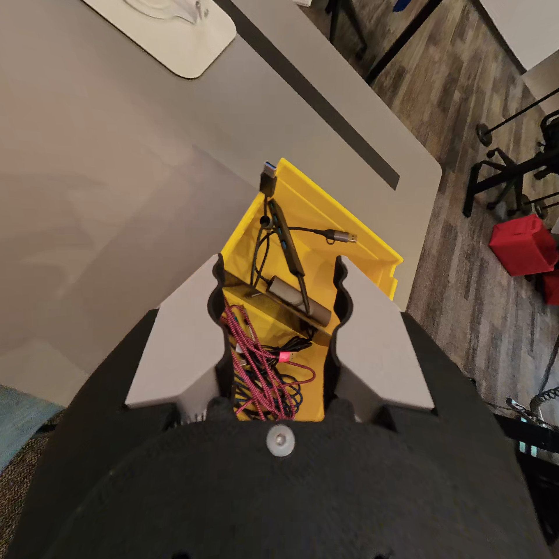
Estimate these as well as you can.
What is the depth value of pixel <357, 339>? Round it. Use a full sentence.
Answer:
The photo places pixel <357, 339> at a depth of 8 cm.
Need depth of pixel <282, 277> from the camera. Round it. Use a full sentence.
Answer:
Pixel <282, 277> sits 35 cm from the camera.
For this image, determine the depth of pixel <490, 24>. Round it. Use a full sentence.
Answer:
The camera is separated from pixel <490, 24> by 293 cm.
